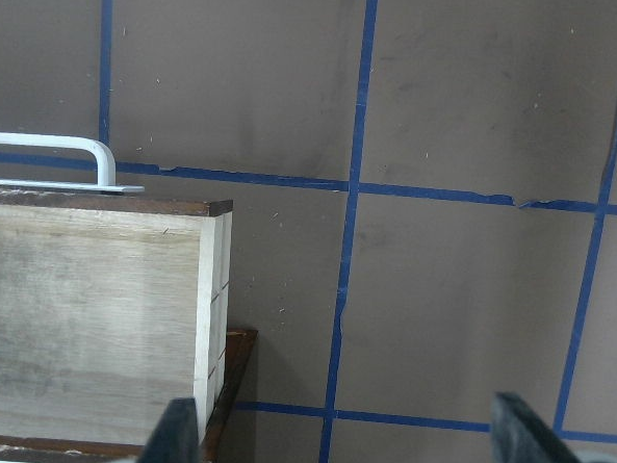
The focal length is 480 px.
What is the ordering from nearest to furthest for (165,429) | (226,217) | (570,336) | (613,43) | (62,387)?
(165,429), (226,217), (62,387), (613,43), (570,336)

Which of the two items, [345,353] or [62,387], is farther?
[345,353]

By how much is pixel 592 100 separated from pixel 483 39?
4.60 inches

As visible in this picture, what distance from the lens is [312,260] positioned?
479 millimetres

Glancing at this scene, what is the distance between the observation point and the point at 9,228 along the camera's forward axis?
35.7cm

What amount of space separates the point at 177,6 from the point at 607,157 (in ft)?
1.390

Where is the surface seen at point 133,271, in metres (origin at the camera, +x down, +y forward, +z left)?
(0.029, 0.359, 0.130)

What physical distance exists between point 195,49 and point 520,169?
12.81 inches

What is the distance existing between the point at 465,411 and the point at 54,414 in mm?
386

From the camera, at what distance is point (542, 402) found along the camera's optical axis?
49.9 cm

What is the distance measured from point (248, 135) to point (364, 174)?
0.384ft

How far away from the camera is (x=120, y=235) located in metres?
0.356

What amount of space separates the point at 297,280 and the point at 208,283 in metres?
0.183

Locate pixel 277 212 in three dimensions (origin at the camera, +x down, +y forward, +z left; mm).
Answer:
(-18, 472, 30)

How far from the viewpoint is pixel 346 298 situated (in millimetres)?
485

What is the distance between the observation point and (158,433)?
123 mm

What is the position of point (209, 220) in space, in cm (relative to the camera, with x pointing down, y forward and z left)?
(-0.7, 30.4, 6.2)

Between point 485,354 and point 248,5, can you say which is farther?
point 485,354

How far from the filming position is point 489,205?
46.6 cm

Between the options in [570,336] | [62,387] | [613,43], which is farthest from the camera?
[570,336]

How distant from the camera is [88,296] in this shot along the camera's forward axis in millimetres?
362

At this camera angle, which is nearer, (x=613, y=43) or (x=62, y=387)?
(x=62, y=387)

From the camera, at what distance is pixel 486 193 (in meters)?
0.464
